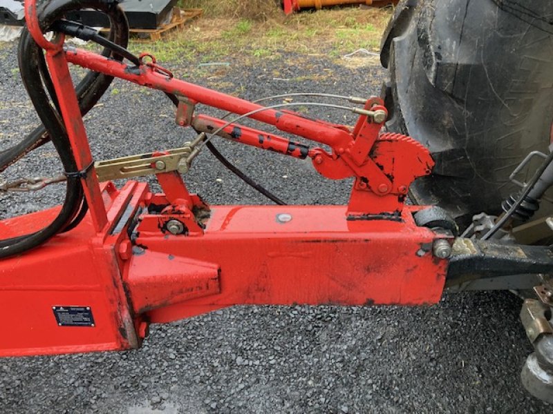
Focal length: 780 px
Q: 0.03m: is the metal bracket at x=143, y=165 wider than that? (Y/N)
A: Y
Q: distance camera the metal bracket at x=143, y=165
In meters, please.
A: approx. 1.98m
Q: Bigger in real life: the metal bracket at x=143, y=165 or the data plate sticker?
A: the metal bracket
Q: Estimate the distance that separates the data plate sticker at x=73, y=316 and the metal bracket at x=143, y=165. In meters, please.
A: approx. 0.43m
